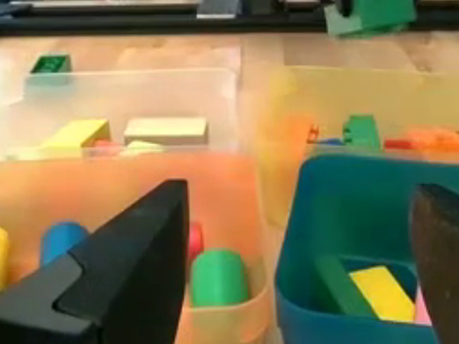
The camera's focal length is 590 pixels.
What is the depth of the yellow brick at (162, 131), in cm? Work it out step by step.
Actual size ≈ 6.1 cm
Endpoints: (126, 131), (206, 131)
Apparent size = 206 - 126 = 80 px
Depth = focal length × actual size / apparent size = 590 × 6.1 / 80 = 45.0 cm
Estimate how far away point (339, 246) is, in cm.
35.2
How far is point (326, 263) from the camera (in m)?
0.316
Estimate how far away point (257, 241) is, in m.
0.333
